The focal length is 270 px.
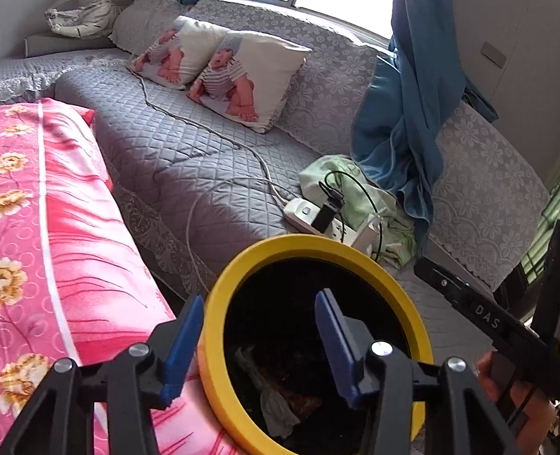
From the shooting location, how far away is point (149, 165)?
1.708ft

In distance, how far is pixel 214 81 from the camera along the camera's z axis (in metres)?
0.855

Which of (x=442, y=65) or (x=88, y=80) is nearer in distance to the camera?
(x=442, y=65)

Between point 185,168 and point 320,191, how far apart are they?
0.972ft

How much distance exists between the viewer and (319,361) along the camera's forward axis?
14.24 inches

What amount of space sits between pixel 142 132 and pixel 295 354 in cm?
59.1

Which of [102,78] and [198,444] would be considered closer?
[198,444]

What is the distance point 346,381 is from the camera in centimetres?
7.3

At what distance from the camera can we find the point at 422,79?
25.57 inches

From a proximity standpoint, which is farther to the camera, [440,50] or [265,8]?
[265,8]

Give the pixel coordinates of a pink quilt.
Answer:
(12, 250)

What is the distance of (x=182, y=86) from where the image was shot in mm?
946

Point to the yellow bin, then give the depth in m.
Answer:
[215,375], 0.171 m

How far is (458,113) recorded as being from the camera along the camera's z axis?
2.377 feet

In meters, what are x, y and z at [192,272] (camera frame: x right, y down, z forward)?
(-0.180, 0.092, 0.524)

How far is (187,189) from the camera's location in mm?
509

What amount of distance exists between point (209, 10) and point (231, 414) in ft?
5.249

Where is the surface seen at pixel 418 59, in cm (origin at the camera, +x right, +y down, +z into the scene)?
(45.0, -52.9, 63.5)

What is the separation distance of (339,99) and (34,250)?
3.151 feet
